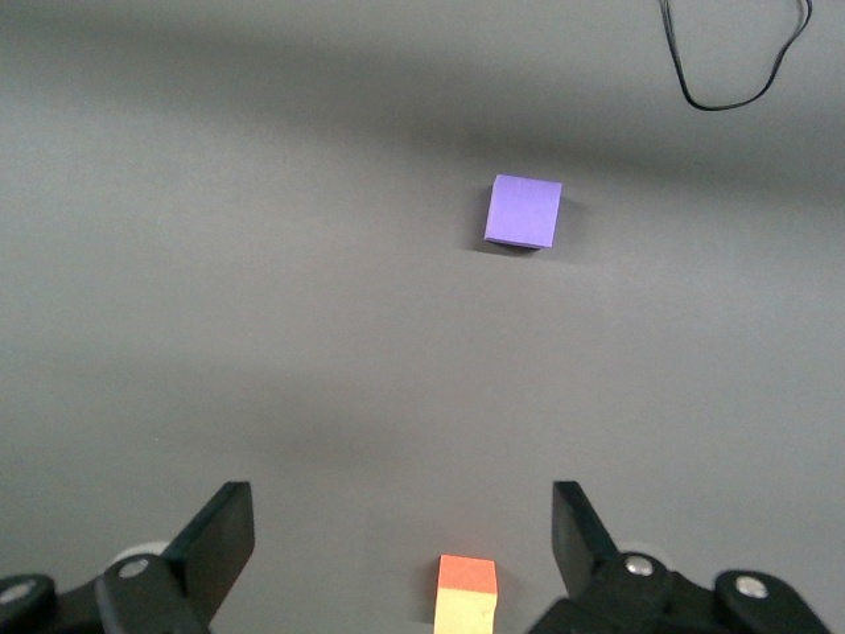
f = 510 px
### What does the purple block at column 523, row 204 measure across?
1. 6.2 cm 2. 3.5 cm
1

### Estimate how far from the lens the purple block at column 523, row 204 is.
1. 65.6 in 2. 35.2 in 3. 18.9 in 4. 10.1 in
3

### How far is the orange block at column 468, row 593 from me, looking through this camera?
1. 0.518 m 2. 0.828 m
1

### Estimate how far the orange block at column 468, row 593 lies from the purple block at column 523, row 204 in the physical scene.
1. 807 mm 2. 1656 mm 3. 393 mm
3

